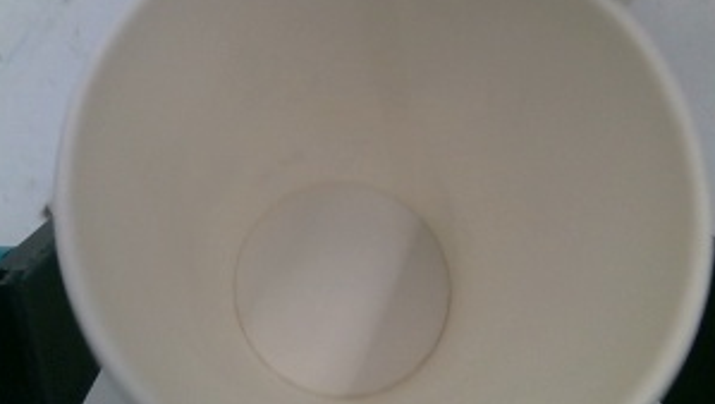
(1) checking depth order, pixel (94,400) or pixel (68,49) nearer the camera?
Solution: Pixel (94,400)
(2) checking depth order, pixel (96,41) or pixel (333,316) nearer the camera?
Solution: Pixel (333,316)
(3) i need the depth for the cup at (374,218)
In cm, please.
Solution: 14.1 centimeters
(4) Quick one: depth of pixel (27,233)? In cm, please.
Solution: 13.1 centimeters
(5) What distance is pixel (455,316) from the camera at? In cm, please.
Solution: 12.8 centimeters
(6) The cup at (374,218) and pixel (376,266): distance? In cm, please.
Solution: 1.3 centimeters
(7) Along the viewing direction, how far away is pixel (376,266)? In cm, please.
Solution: 13.7 centimeters
